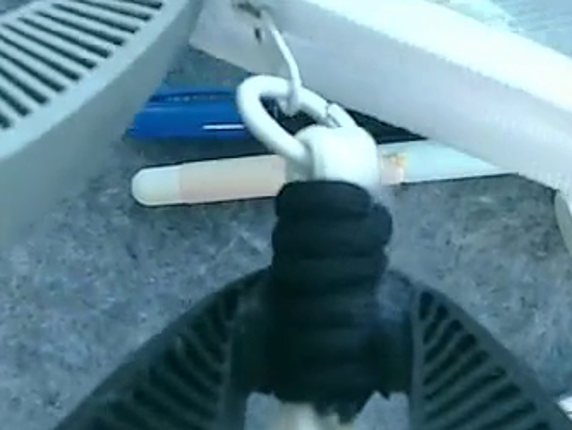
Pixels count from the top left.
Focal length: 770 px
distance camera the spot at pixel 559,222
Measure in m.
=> 0.222 m
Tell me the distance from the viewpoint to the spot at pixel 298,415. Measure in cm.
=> 12.1 cm
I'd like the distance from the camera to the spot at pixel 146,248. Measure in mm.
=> 238 mm
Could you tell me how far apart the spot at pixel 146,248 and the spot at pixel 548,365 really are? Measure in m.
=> 0.122 m
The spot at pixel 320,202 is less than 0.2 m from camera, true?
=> yep
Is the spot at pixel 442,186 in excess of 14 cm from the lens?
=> yep
